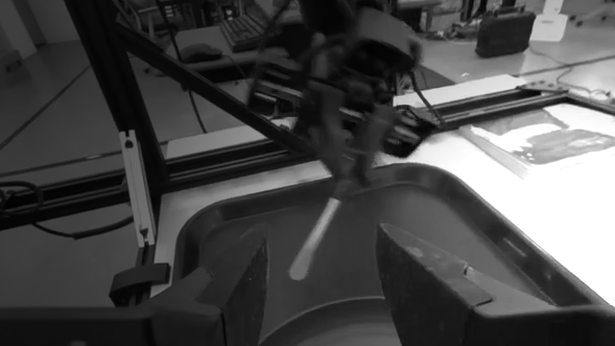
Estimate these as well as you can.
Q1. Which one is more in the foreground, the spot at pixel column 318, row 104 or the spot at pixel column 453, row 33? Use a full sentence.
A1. Of the two, the spot at pixel column 318, row 104 and the spot at pixel column 453, row 33, the one nearest the camera is the spot at pixel column 318, row 104.

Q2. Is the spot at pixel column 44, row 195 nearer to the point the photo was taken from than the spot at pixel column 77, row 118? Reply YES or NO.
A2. YES

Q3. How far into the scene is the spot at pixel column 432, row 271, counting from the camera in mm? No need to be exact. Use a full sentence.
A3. Relative to the camera, the spot at pixel column 432, row 271 sits at a depth of 73 millimeters.

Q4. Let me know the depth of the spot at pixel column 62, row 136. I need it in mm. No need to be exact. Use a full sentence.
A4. From the viewpoint of this photo, the spot at pixel column 62, row 136 is 2845 millimeters away.

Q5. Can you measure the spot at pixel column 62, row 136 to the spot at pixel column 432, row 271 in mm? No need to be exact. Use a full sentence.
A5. distance from the spot at pixel column 62, row 136 to the spot at pixel column 432, row 271 is roughly 3523 millimeters

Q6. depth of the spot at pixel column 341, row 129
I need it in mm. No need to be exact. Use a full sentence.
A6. The distance from the camera to the spot at pixel column 341, row 129 is 289 millimeters.

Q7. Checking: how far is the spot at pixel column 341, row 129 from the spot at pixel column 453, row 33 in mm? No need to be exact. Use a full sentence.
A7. The segment joining the spot at pixel column 341, row 129 and the spot at pixel column 453, row 33 has a length of 4743 millimeters.

